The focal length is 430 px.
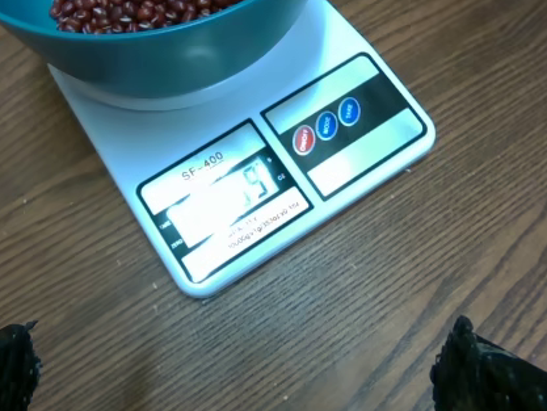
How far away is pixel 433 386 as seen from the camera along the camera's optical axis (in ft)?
0.630

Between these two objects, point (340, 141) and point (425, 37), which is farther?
point (425, 37)

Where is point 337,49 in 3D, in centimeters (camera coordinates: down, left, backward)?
(-8.4, -3.4, -23.0)

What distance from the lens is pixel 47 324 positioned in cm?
19.9

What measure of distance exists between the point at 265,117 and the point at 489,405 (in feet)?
0.533

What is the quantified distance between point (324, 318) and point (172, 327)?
72 mm

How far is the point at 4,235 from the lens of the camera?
0.700 ft

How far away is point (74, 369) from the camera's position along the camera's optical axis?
0.192 metres

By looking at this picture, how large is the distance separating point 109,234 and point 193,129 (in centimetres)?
6.9

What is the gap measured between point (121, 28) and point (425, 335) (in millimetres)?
205

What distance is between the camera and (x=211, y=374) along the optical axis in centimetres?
19.3

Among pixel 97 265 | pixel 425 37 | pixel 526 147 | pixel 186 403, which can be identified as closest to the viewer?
pixel 186 403

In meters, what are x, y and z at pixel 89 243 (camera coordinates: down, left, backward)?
(0.020, 0.095, -0.213)

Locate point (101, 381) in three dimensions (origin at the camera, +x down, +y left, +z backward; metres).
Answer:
(0.081, 0.079, -0.191)

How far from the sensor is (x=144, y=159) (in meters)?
0.208

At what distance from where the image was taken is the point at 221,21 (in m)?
0.137

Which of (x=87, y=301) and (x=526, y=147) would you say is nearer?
(x=87, y=301)

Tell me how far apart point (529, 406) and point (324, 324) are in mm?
133

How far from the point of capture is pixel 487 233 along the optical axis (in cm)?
21.9

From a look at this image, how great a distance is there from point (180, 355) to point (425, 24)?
9.26 inches

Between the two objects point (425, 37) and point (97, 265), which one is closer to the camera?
point (97, 265)

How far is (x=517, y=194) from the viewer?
0.226 m

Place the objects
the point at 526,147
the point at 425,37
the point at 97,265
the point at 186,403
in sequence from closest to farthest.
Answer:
the point at 186,403 → the point at 97,265 → the point at 526,147 → the point at 425,37
